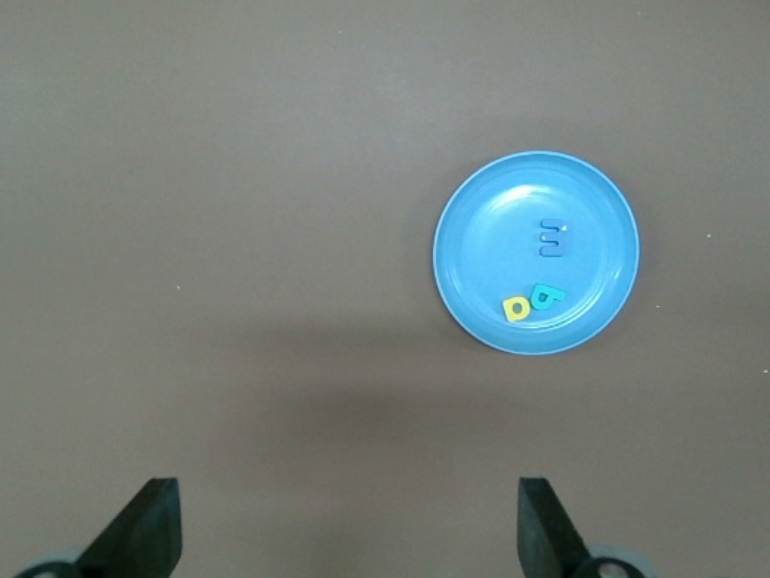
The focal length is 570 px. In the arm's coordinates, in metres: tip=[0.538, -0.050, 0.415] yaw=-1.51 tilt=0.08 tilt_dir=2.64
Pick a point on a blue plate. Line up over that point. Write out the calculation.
Blue plate: pixel (535, 252)
Spot straight below the gripper: (395, 269)
Gap right in the picture: about 0.139 m
Gap up in the picture: about 0.016 m
Picture right, in the arm's axes = (cos(yaw), sin(yaw)) = (cos(-1.51), sin(-1.51)) = (0.061, -0.998)
Picture up, in the arm's axes = (-sin(yaw), cos(yaw)) = (0.998, 0.061)
Move = gap right * picture right + gap up * picture up = 0.139 * (0.061, -0.998) + 0.016 * (0.998, 0.061) = (0.024, -0.138) m
Goal = tip + move = (0.538, -0.050) + (0.024, -0.138) = (0.562, -0.188) m
Distance to move = sqrt(0.024^2 + (-0.138)^2) = 0.140 m
Lined up to begin with (within 0.02 m)? 0.140 >= 0.02, so no
